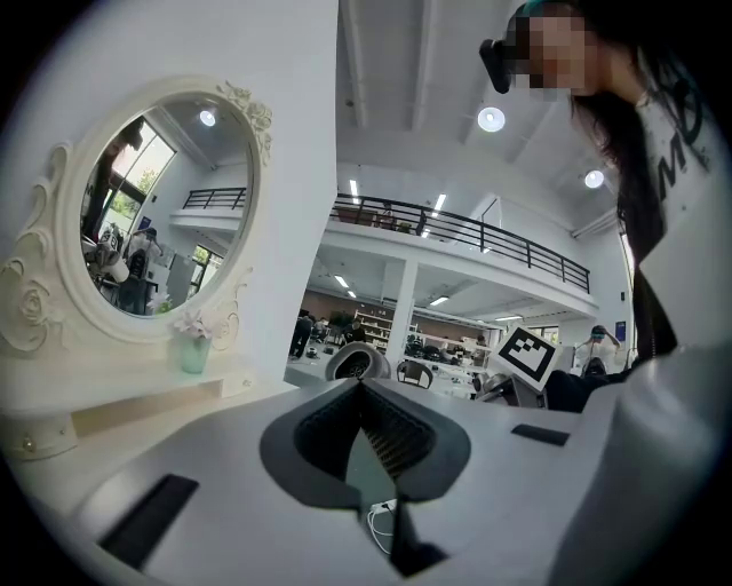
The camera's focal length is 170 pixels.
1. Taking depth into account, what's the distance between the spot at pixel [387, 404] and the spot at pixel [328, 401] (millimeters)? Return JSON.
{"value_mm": 29}
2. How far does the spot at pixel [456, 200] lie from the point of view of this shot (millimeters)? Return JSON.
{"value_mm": 4199}
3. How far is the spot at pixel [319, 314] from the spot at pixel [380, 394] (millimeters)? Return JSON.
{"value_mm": 5977}
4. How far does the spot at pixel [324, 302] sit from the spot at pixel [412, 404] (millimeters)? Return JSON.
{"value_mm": 5963}
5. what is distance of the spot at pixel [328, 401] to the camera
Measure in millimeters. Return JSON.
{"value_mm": 77}
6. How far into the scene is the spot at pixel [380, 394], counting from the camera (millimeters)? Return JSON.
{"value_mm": 84}
